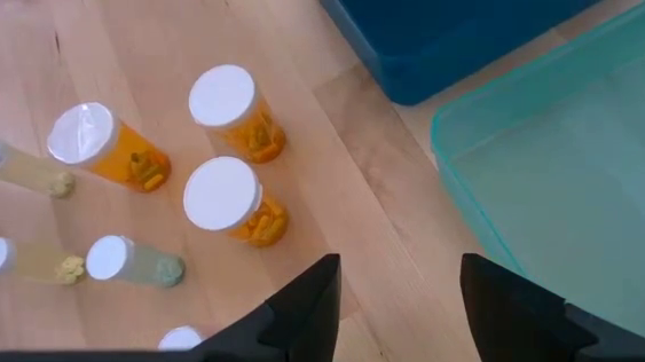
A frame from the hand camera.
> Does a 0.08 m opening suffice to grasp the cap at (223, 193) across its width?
yes
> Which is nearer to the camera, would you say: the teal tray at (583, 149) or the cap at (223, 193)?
the cap
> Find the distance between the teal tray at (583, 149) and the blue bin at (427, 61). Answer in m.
0.122 m
